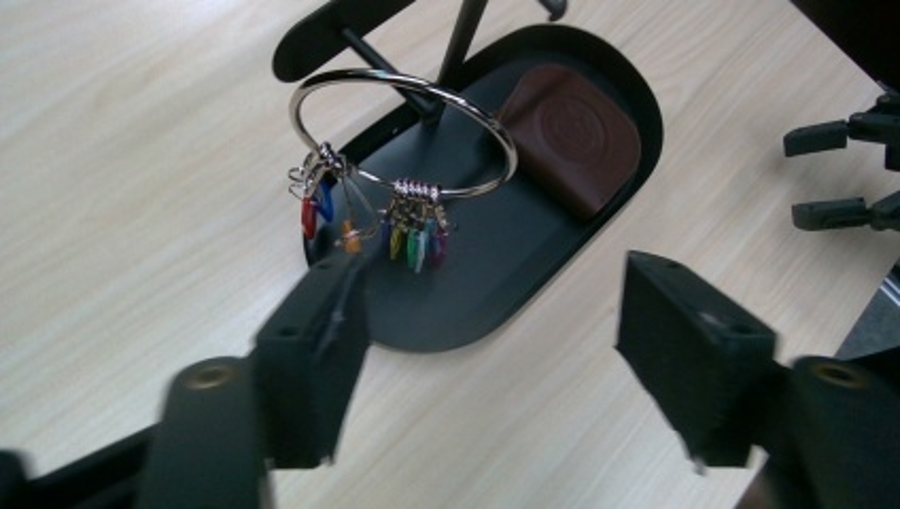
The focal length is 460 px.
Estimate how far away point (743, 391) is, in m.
0.070
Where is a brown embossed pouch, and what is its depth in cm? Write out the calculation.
Pixel: (574, 132)
Edges: (515, 89), (624, 184)
Span in the image = √((624 - 515)² + (184 - 89)²) = 145 px
True span ≈ 10.3 cm
Distance = focal length · true span / span in the image = 460 · 10.3 / 145 = 32.7 cm
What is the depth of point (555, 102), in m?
0.331
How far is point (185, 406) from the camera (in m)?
0.060
